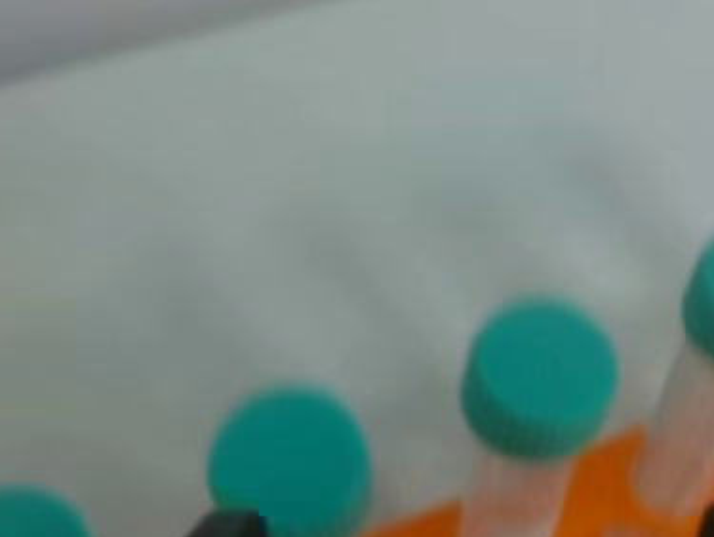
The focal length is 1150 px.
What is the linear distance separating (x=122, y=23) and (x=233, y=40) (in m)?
0.030

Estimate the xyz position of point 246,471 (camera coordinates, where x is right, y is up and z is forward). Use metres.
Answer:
(-0.011, -0.021, 0.120)

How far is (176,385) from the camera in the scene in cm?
22.8

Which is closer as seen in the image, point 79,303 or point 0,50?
point 79,303

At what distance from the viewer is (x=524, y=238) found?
9.94 inches

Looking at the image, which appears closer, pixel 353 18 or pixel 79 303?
pixel 79 303

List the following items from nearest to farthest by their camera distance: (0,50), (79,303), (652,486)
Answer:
(652,486)
(79,303)
(0,50)

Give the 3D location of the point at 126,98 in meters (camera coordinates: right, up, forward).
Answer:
(-0.053, 0.039, 0.275)

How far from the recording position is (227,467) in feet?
0.394

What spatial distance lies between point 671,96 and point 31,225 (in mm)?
152

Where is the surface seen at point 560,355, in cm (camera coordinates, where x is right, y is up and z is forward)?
(2.3, -1.0, 12.7)

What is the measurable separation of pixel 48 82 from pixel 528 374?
0.605 feet

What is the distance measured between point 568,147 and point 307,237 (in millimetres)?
67

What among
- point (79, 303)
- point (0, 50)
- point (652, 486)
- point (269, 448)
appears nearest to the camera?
point (269, 448)

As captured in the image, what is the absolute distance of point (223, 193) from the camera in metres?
0.258

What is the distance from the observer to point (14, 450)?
8.57 inches

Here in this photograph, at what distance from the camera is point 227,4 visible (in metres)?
0.308

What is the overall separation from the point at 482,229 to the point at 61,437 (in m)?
0.098

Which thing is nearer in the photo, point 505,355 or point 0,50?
point 505,355

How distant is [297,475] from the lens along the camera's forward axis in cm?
12.0

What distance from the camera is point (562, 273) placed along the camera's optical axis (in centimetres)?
24.7

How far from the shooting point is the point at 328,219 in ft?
0.835
